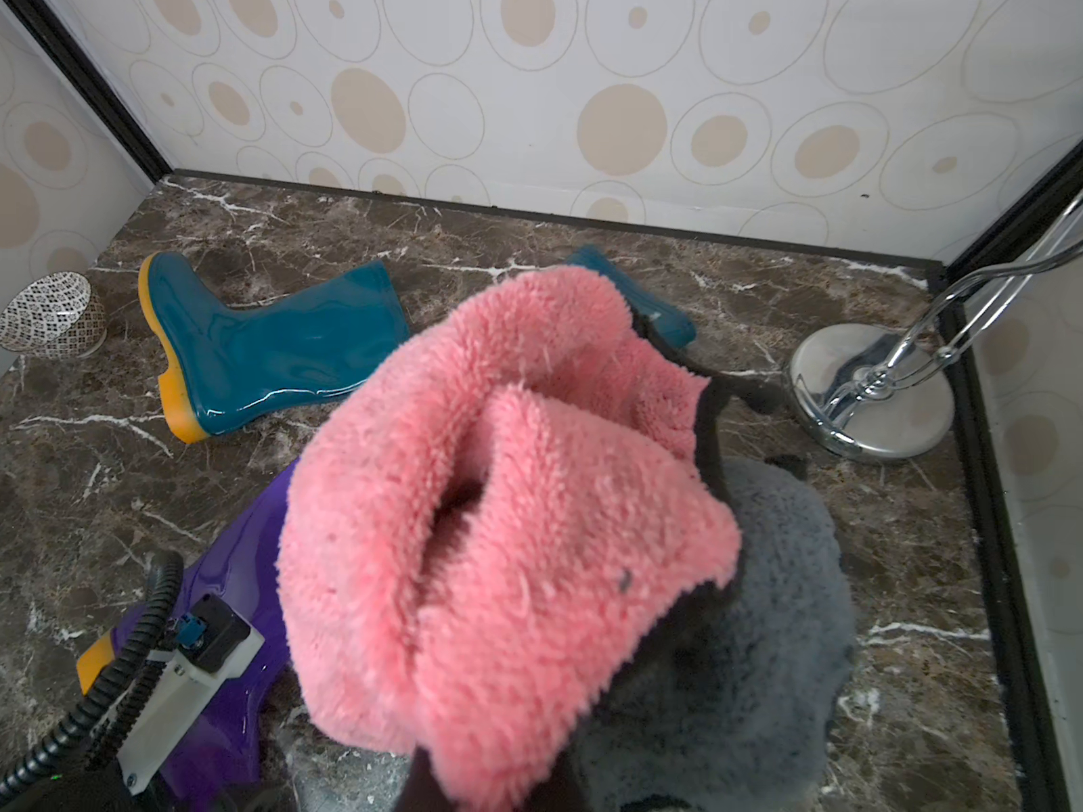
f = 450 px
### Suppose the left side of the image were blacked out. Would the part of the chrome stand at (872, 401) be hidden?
No

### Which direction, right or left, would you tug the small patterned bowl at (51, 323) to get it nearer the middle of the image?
Right

